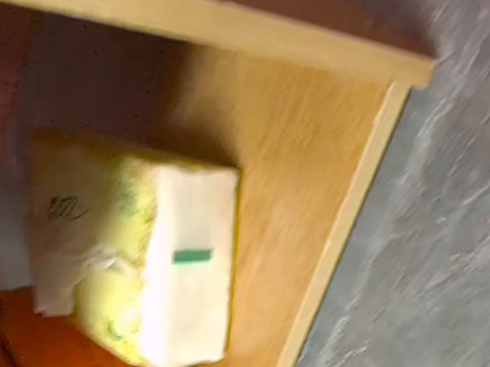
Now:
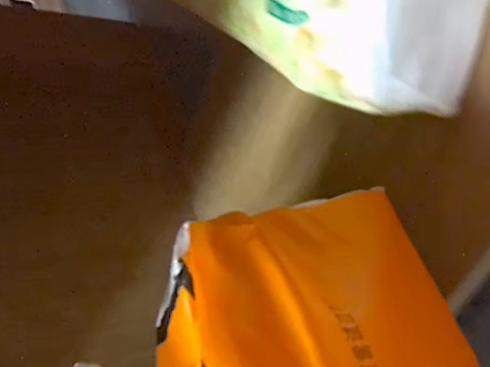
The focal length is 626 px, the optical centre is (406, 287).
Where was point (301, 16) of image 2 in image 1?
[122, 337]
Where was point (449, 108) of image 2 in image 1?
[217, 356]
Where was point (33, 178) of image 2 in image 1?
out of view
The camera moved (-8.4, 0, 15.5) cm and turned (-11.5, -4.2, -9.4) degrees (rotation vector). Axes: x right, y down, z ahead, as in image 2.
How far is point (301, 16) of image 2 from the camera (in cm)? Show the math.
In image 1: (122, 337)
Lens distortion: small, but non-square pixels can throw off triangulation
Depth by eye: about 14.5 cm
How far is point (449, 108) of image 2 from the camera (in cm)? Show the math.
In image 1: (217, 356)
Lens distortion: small, but non-square pixels can throw off triangulation
Depth by eye: about 17.3 cm
